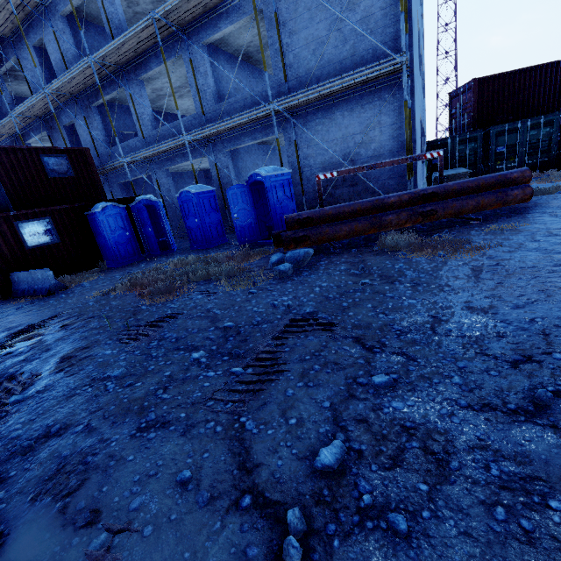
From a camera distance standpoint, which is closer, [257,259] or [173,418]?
[173,418]

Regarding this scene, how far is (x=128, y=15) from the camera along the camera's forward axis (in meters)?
15.6

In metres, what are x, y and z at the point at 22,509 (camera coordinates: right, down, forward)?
(-1.85, 1.64, 2.01)

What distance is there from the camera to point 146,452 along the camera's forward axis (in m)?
2.19

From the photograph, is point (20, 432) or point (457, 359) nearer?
point (457, 359)

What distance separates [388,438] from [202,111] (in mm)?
13695

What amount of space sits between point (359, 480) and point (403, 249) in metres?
5.26

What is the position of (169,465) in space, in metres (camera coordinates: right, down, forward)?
(-0.81, 1.34, 2.04)

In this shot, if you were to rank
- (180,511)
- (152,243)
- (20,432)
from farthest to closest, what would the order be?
(152,243) > (20,432) > (180,511)

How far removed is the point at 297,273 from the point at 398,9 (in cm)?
882

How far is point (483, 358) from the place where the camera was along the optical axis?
251 centimetres

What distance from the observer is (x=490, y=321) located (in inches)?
119

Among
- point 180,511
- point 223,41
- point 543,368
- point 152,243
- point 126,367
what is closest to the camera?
point 180,511

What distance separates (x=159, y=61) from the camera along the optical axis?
12.4m

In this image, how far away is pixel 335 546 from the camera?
1.41 metres

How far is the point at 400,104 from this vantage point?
9.10 m

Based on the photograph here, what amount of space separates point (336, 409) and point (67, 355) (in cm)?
414

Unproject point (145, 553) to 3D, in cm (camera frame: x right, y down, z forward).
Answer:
(-74, 151, 155)

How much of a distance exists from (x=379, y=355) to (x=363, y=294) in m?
1.63

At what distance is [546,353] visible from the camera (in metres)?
2.41

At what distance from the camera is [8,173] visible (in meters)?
11.0

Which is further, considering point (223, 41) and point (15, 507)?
point (223, 41)

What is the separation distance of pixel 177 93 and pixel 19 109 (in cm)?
833
